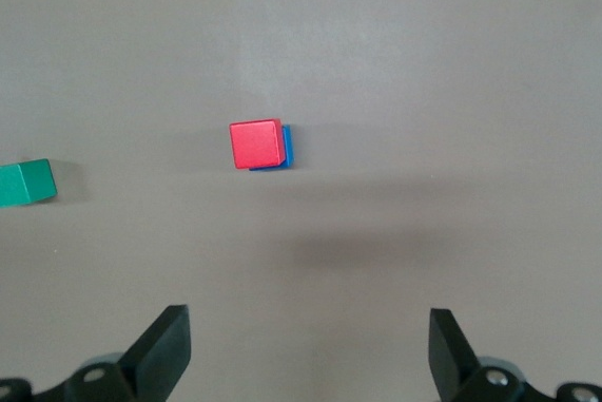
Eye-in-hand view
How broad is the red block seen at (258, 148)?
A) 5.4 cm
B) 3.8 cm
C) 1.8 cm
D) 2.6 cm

A

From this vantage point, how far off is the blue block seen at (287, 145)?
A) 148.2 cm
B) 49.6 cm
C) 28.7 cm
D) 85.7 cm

B

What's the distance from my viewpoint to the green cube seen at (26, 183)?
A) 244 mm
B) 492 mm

B

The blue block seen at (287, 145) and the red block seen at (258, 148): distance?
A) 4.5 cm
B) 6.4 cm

B

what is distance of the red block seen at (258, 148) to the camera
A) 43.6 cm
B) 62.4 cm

A

